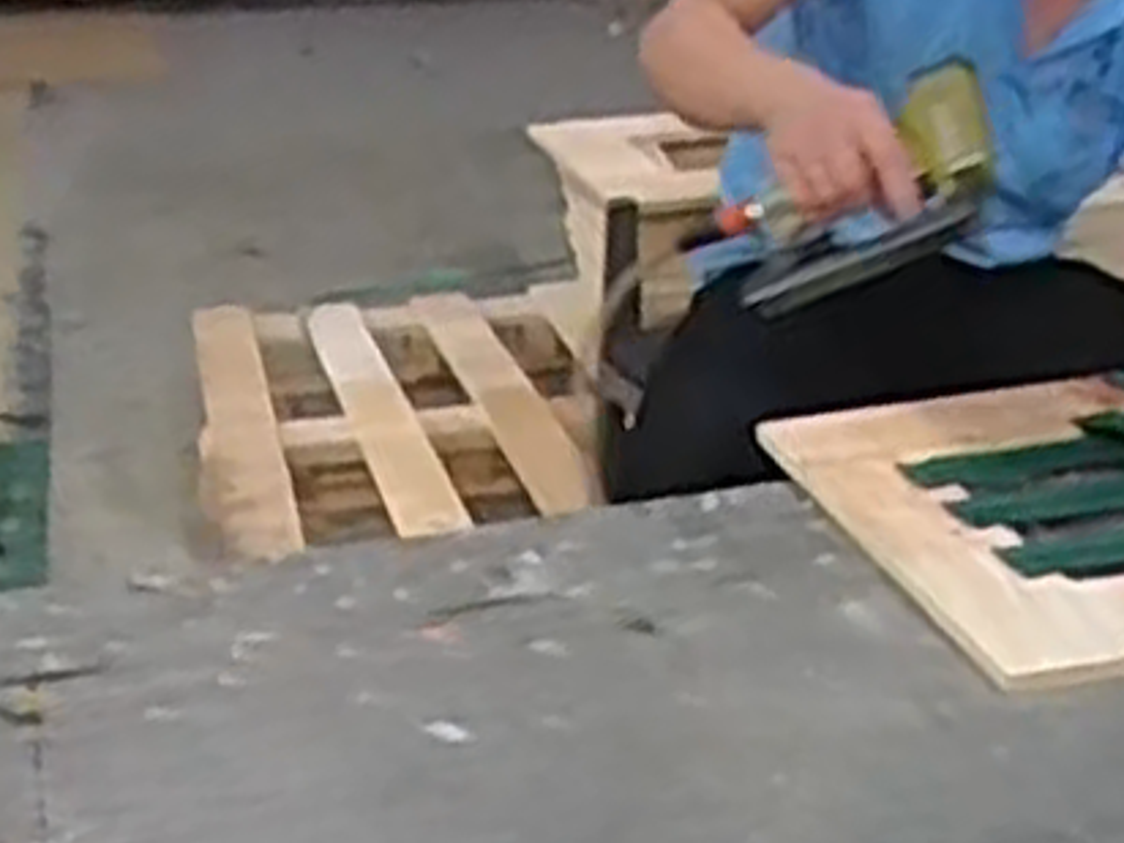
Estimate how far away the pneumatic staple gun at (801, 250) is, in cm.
137.5
